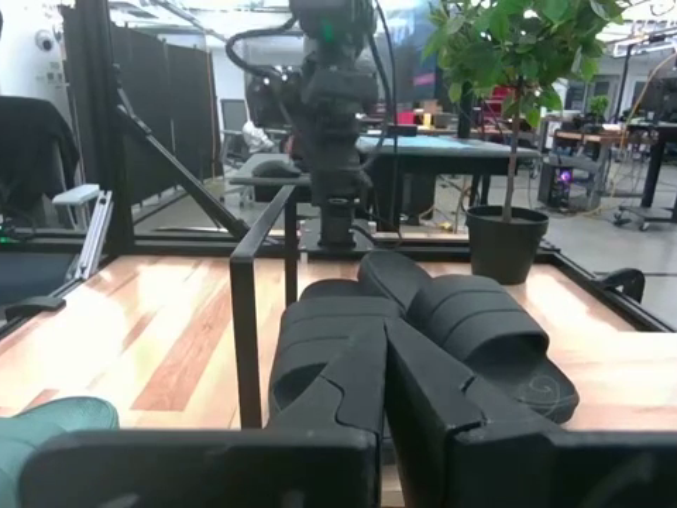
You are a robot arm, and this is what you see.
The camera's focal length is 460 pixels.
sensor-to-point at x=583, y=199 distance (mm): 4054
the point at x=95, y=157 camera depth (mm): 701
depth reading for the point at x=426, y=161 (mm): 1139
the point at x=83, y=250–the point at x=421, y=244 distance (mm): 535
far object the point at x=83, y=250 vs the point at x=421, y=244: point at x=421, y=244
